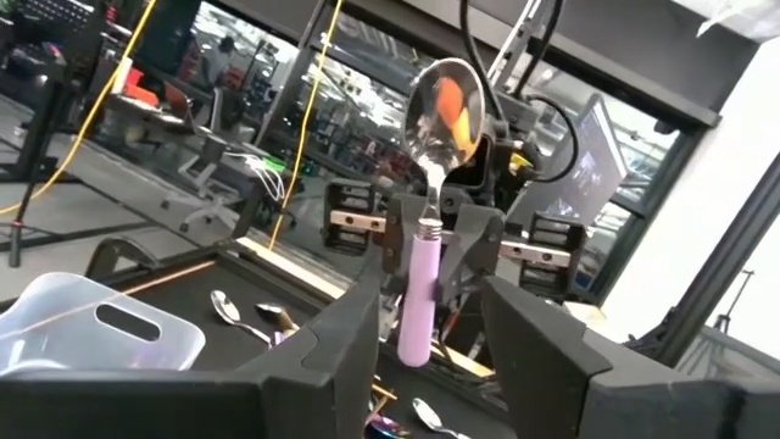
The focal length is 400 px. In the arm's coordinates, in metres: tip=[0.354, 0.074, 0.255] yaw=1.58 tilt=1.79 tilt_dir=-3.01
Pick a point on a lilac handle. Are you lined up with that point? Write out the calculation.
Lilac handle: pixel (419, 287)
Where the gripper would land if it went straight down: below the picture
Error right in the picture ≈ 0.013 m
Error up in the picture ≈ 0.092 m
Picture right, in the arm's axes = (cos(yaw), sin(yaw)) = (cos(1.58), sin(1.58)) = (-0.009, 1.000)
Picture up, in the arm's axes = (-sin(yaw), cos(yaw)) = (-1.000, -0.009)
Move = error right * picture right + error up * picture up = 0.013 * (-0.009, 1.000) + 0.092 * (-1.000, -0.009) = (-0.092, 0.012) m
Goal = tip + move = (0.354, 0.074) + (-0.092, 0.012) = (0.262, 0.086) m
Length of the move = sqrt((-0.092)^2 + 0.012^2) = 0.093 m
Lined up (within 0.02 m)? 0.093 >= 0.02, so no
